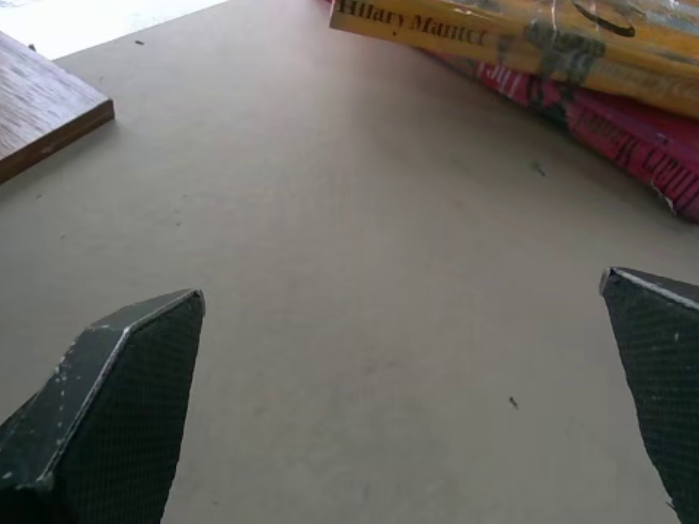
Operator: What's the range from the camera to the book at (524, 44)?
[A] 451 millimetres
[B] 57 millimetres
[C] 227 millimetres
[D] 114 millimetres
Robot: C
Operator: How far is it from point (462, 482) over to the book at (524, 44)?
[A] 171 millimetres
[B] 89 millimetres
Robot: A
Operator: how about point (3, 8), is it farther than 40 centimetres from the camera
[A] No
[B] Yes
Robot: A
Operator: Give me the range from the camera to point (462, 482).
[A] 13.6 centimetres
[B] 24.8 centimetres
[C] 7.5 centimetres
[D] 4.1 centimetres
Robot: A
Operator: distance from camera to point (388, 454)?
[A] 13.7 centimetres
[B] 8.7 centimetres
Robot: A
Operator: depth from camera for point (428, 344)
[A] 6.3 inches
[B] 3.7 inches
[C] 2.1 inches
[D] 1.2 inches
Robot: A
